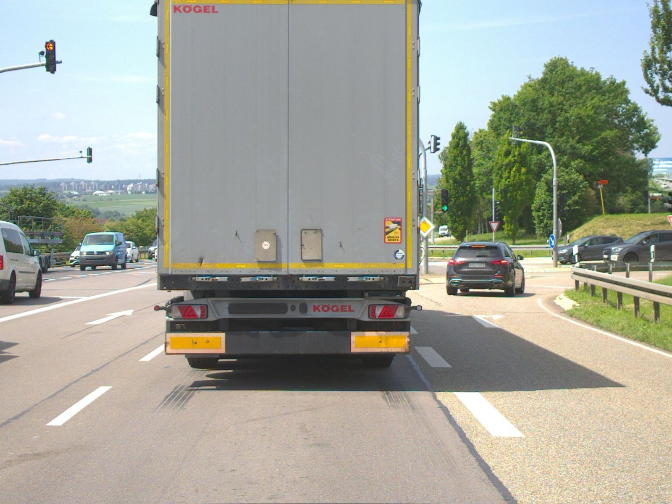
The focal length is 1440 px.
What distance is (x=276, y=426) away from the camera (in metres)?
11.5

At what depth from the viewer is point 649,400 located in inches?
548

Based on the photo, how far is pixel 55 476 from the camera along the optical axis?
904 cm

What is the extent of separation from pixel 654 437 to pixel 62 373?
7.03 meters

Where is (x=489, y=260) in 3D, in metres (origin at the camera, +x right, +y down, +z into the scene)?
(4.00, 0.21, 37.64)

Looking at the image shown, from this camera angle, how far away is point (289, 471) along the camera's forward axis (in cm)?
943

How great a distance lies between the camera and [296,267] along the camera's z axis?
45.0 feet

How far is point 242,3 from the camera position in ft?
44.8

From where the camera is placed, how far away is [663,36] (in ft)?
98.7

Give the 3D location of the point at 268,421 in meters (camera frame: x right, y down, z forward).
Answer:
(-0.56, 1.40, 11.98)

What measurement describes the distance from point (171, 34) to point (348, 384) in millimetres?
3991

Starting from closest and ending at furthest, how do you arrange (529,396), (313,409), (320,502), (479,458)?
(320,502) → (479,458) → (313,409) → (529,396)

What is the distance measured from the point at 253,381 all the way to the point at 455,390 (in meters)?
2.19

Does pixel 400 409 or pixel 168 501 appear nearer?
pixel 168 501

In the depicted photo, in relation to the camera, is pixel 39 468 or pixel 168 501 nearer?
pixel 168 501

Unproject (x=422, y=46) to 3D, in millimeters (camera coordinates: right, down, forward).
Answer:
(827, -1948, 13734)

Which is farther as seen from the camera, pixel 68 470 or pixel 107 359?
pixel 107 359

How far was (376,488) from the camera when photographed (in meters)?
8.82

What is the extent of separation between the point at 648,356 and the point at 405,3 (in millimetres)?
7500

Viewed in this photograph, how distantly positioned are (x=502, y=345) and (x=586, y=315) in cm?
823

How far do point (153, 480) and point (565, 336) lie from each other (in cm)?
1441

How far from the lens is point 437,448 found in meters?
10.6

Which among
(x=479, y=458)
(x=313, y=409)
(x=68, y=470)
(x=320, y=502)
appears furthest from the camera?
(x=313, y=409)
